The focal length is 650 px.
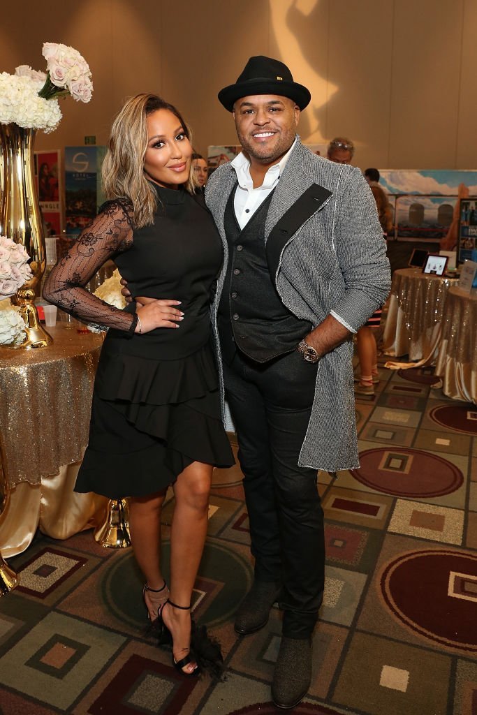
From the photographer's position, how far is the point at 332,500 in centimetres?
320

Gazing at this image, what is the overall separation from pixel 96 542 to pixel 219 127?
7679 millimetres

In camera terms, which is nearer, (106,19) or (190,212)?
(190,212)

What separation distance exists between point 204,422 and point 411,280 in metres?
4.07

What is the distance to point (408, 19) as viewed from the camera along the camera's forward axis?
7820mm

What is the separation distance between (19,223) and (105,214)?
2.98 ft

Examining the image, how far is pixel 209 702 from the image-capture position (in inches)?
73.7

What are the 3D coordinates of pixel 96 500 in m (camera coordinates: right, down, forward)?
(-0.62, 0.62, 2.81)

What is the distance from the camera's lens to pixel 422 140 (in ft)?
26.3

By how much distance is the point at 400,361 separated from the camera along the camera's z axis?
5969 mm

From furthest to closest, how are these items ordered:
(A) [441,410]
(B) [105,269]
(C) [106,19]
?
(C) [106,19], (B) [105,269], (A) [441,410]

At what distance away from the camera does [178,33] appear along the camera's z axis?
30.9 feet

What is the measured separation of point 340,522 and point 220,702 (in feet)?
4.05

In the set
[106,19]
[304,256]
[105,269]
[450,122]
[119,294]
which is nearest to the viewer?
[304,256]

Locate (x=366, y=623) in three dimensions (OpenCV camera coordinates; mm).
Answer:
(442, 918, 2236)

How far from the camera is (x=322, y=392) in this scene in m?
1.89

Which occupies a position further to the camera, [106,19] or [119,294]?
[106,19]

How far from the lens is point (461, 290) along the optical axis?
4.80 metres

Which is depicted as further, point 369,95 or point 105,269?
point 369,95

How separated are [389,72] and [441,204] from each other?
1784mm

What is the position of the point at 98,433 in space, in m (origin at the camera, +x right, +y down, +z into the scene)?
(-0.42, 0.23, 1.96)

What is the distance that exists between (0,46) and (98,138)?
103 inches

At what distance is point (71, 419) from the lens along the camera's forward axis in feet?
8.32
